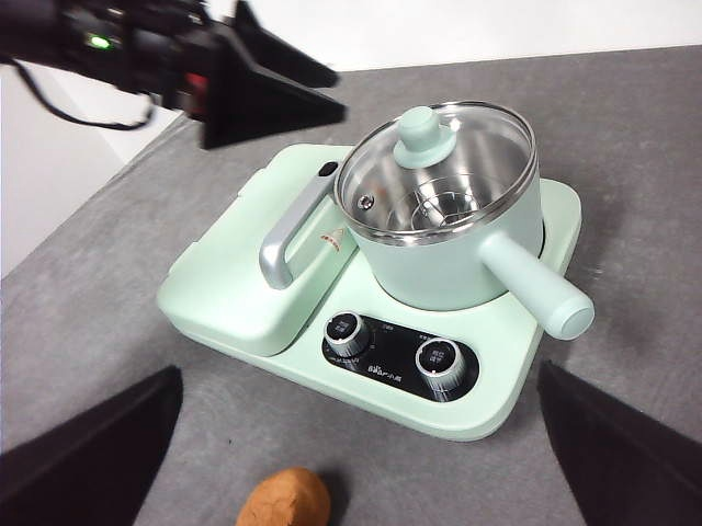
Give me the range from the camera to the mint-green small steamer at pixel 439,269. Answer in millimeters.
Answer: around 360 mm
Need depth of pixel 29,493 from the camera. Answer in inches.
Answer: around 2.9 in
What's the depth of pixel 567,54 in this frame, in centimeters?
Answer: around 68.9 cm
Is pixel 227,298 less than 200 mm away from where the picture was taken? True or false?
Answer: false
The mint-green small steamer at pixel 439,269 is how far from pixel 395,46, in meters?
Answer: around 0.587 m
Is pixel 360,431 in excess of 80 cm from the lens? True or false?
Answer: false
